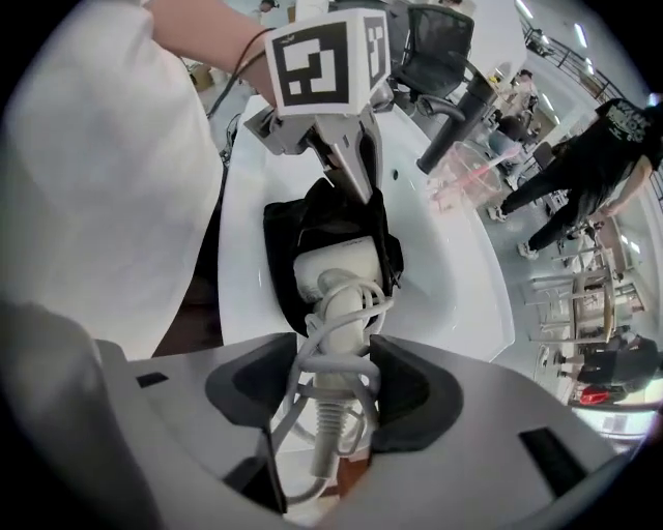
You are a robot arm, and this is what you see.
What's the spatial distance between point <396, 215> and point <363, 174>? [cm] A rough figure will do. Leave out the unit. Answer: 15
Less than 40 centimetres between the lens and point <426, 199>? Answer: Yes.
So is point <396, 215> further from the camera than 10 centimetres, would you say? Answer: Yes.
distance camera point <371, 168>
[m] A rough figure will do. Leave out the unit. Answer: 0.17
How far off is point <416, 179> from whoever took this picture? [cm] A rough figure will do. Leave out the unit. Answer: 23
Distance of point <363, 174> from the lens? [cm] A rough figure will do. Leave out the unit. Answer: 15
